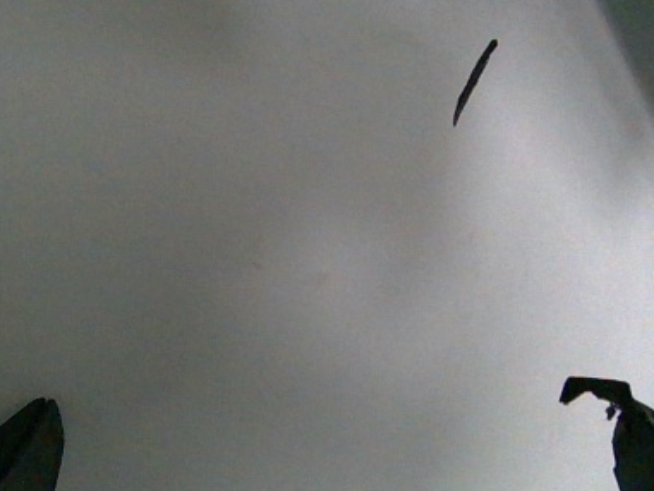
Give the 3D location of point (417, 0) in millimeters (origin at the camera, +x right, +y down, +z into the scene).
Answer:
(18, -49, 142)

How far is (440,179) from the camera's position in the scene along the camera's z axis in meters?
0.16

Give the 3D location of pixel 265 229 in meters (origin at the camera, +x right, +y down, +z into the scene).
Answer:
(-0.011, -0.003, 0.123)

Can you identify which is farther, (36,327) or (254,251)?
(254,251)

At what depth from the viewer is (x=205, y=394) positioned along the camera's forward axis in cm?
12.0

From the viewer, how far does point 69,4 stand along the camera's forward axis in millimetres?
90

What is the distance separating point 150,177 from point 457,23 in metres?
0.08

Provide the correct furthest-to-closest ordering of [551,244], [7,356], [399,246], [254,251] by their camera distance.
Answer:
[551,244] → [399,246] → [254,251] → [7,356]

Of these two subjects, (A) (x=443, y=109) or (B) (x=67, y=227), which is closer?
(B) (x=67, y=227)

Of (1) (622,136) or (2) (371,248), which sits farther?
(1) (622,136)

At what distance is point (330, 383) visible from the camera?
0.14 m

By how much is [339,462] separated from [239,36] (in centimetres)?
9.4

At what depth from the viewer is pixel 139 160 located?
0.10m

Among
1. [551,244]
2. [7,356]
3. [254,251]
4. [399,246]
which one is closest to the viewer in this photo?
[7,356]

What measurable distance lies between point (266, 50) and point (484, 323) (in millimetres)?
105

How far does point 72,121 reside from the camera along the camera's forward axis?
0.308 feet

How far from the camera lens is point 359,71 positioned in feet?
0.44

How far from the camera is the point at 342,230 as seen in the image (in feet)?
0.46

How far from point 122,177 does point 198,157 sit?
0.045ft

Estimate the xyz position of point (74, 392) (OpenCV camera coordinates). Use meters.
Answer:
(-0.038, 0.022, 0.101)

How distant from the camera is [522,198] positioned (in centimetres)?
19.0

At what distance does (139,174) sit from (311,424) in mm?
68

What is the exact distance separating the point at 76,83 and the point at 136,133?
12 mm
